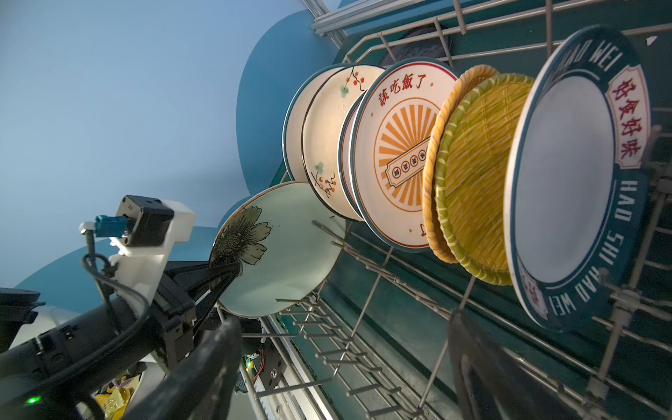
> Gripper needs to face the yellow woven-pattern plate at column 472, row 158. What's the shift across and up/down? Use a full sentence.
Aiming the tool tip at the yellow woven-pattern plate at column 472, row 158 without moving forward requires 0.123 m to the right and 0.018 m up.
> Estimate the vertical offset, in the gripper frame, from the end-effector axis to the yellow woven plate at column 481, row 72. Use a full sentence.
In the eye-in-hand camera, the up/down gap between the gripper's aim and the yellow woven plate at column 481, row 72 is 0.082 m up.
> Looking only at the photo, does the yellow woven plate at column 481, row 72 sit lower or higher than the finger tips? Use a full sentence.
The yellow woven plate at column 481, row 72 is higher in the photo.
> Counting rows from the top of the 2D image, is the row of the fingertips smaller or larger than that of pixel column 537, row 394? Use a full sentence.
The row number is smaller for the fingertips.
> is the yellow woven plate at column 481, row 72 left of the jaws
Nope
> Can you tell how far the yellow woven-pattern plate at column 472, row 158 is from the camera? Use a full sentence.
The yellow woven-pattern plate at column 472, row 158 lies at roughly 0.211 m from the camera.
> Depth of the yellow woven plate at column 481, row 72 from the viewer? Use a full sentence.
Seen from the camera, the yellow woven plate at column 481, row 72 lies at a depth of 0.201 m.
